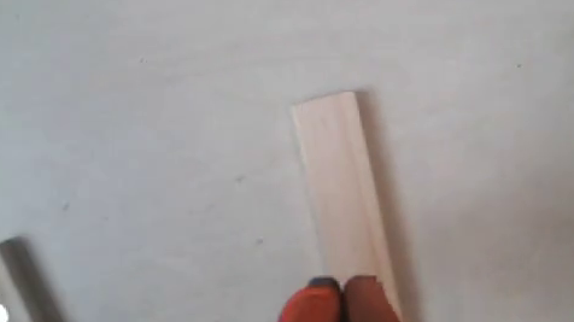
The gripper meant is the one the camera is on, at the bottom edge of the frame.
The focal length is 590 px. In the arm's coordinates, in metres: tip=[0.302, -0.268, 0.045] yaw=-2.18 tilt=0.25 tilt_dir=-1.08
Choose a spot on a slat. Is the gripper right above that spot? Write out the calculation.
Slat: at (335, 157)
Spot straight below the gripper: (324, 252)
Error right in the picture ≈ 0.003 m
Error up in the picture ≈ 0.027 m
Picture right, in the arm's axes = (cos(yaw), sin(yaw)) = (cos(-2.18), sin(-2.18)) = (-0.572, -0.820)
Picture up, in the arm's axes = (-sin(yaw), cos(yaw)) = (0.820, -0.572)
Move = error right · picture right + error up · picture up = 0.003 · (-0.572, -0.820) + 0.027 · (0.820, -0.572) = (0.020, -0.018) m
Target = tip + move = (0.302, -0.268) + (0.020, -0.018) = (0.322, -0.286) m
Distance to move = √(0.020² + (-0.018)²) = 0.027 m
Lined up (within 0.02 m)? 0.027 ≥ 0.02, so no
